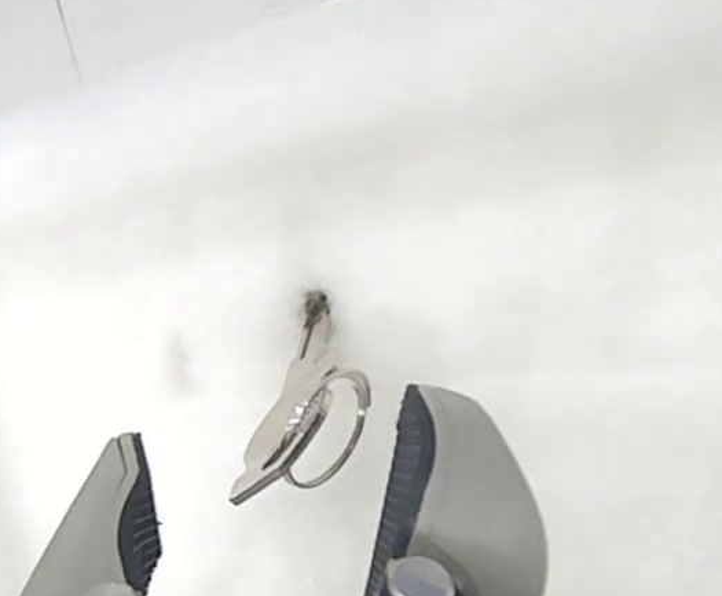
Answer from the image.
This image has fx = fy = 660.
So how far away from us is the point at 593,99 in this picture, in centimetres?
~12.7 cm
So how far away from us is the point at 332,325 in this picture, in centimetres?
~14.6 cm
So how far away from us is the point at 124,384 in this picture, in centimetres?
~15.9 cm
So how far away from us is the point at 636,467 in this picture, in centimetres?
~13.8 cm
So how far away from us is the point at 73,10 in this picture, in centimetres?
~79.4 cm
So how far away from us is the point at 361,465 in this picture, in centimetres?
~15.0 cm
